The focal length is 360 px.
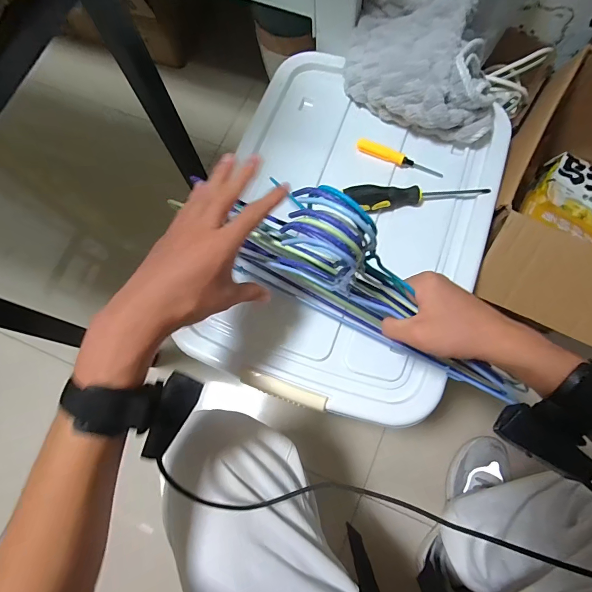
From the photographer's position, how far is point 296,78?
56.8 cm

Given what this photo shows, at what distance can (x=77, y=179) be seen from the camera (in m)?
1.741

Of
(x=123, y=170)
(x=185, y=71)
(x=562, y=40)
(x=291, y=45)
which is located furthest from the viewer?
(x=123, y=170)

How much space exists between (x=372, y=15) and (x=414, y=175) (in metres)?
0.237

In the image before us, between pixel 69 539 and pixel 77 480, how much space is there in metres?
0.037

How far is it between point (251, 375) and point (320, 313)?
11.7 cm

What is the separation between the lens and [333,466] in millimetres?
664

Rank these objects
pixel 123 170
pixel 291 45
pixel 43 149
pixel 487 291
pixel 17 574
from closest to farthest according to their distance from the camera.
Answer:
pixel 17 574, pixel 487 291, pixel 291 45, pixel 43 149, pixel 123 170

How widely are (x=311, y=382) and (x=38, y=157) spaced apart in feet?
5.534

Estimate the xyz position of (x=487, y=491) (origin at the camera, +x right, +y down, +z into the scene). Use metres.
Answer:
(0.292, 0.300, 0.509)

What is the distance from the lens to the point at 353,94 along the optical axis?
54.8cm

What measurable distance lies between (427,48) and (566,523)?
59.5cm

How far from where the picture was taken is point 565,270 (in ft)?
1.541

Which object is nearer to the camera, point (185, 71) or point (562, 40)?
point (562, 40)

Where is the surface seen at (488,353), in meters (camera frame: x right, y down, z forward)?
(0.160, 0.048, 0.283)

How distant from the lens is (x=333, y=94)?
56.0 cm

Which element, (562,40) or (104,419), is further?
(562,40)

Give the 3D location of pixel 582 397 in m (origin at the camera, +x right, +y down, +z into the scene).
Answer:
(0.218, 0.078, 0.254)

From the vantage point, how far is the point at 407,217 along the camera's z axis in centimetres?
50.8

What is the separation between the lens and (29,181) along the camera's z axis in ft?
5.191

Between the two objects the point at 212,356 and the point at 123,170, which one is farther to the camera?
the point at 123,170

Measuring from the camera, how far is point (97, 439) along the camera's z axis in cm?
26.1

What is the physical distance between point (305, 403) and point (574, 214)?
64.5cm
